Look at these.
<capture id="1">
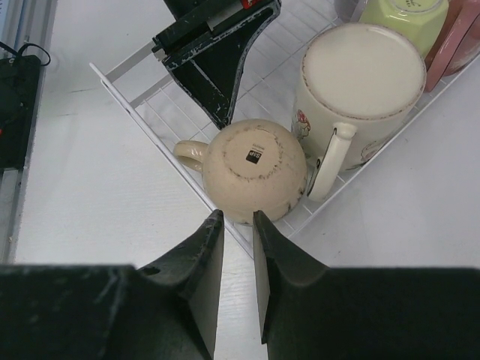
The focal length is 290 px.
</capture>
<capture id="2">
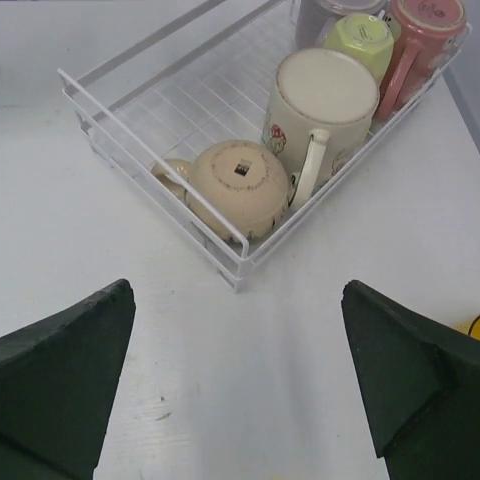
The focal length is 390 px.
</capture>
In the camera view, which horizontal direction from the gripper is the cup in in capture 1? right
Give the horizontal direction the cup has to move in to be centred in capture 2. left
